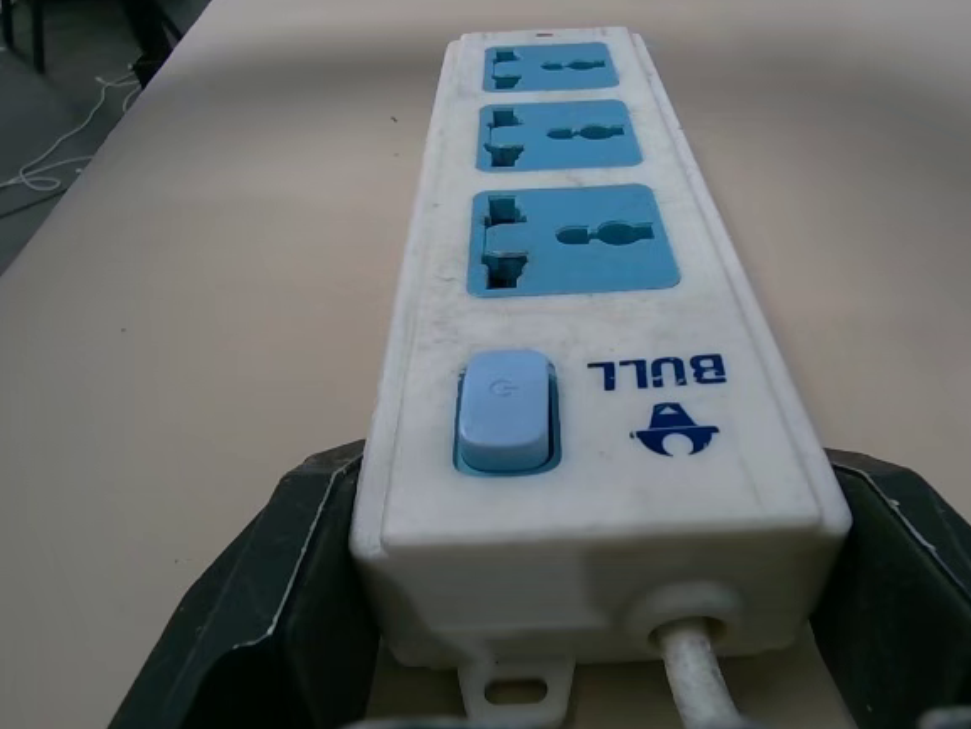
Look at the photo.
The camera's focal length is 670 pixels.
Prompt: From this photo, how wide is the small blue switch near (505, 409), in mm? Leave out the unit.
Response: 11

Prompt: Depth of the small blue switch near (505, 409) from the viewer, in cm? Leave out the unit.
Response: 7.8

